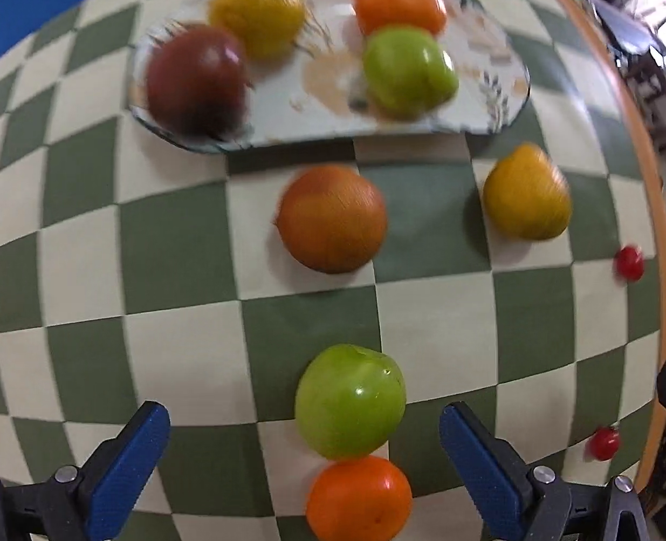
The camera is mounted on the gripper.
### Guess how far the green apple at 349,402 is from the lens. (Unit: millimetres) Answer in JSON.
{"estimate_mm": 141}

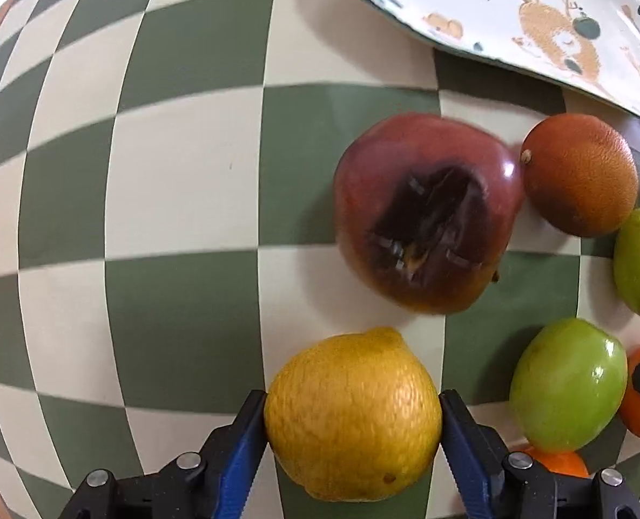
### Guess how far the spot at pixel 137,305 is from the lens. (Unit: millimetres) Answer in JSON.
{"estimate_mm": 129}

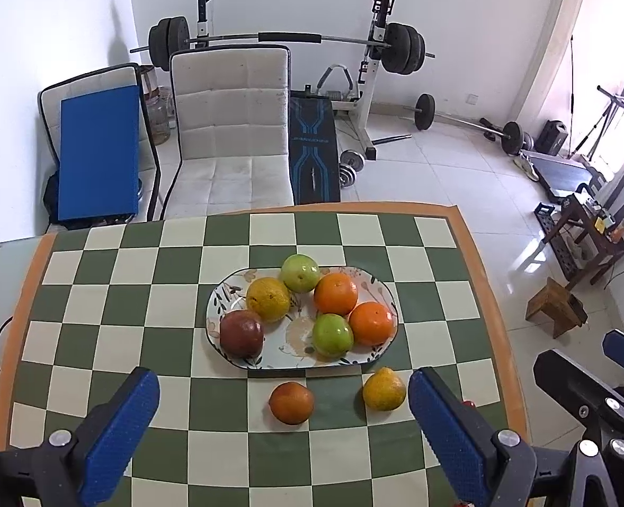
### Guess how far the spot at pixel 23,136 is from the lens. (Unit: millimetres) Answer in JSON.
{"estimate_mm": 710}

